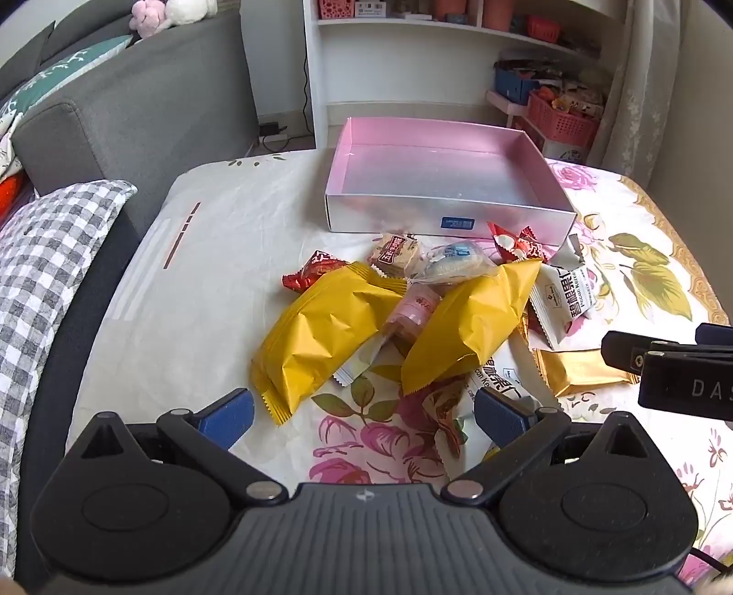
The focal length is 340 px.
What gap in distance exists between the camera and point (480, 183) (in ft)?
1.239

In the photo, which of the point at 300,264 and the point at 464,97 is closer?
the point at 300,264

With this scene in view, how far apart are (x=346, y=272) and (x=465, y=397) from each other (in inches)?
4.40

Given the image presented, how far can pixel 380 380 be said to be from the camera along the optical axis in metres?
0.240

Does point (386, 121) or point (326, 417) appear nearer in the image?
point (326, 417)

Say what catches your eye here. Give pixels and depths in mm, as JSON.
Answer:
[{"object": "snacks", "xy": [394, 316], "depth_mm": 222}]

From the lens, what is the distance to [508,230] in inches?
11.90

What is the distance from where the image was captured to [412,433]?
216 millimetres

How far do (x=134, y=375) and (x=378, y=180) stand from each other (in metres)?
0.330

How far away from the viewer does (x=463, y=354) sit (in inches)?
6.29

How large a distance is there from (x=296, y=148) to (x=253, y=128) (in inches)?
6.58

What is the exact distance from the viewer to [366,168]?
39.7 centimetres

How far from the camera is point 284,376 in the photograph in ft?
0.633

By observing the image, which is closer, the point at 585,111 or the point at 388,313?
the point at 388,313

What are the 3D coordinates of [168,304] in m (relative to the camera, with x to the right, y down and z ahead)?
(-0.182, -0.007, 0.284)

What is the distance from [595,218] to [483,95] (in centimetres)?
101.8

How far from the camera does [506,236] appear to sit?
27.0 cm

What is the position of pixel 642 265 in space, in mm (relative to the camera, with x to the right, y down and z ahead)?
(336, -55, 305)
